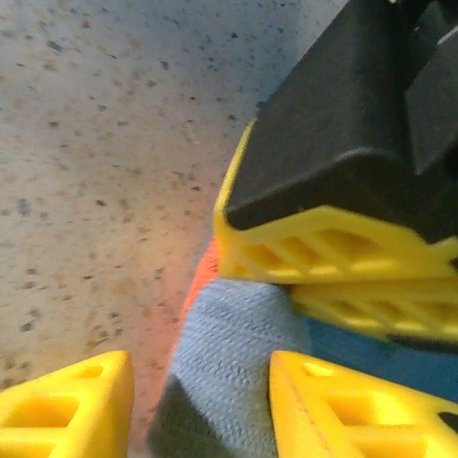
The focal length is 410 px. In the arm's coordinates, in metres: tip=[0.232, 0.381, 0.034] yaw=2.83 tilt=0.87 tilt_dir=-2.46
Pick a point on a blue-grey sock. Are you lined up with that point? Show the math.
Blue-grey sock: pixel (211, 421)
Spot straight below the gripper: (201, 371)
Error right in the picture ≈ -0.001 m
Error up in the picture ≈ -0.010 m
Picture right, in the arm's axes = (cos(yaw), sin(yaw)) = (cos(2.83), sin(2.83)) = (-0.952, 0.307)
Picture up, in the arm's axes = (-sin(yaw), cos(yaw)) = (-0.307, -0.952)
Move = error right * picture right + error up * picture up = -0.001 * (-0.952, 0.307) + (-0.010) * (-0.307, -0.952) = (0.004, 0.009) m
Goal = tip + move = (0.232, 0.381) + (0.004, 0.009) = (0.236, 0.390) m
Length of the move = sqrt(0.004^2 + 0.009^2) = 0.010 m
Lined up (within 0.02 m)? 0.010 < 0.02, so yes
